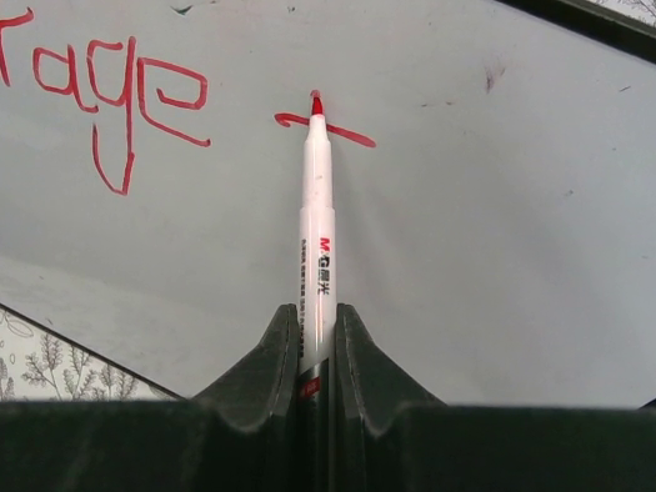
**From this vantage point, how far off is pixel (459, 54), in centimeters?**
12.5 cm

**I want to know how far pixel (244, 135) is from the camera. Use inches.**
6.4 in

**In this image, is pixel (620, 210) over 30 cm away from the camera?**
no

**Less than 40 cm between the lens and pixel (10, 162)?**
yes

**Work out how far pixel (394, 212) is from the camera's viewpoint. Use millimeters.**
161 mm

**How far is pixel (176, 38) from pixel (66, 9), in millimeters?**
41 mm

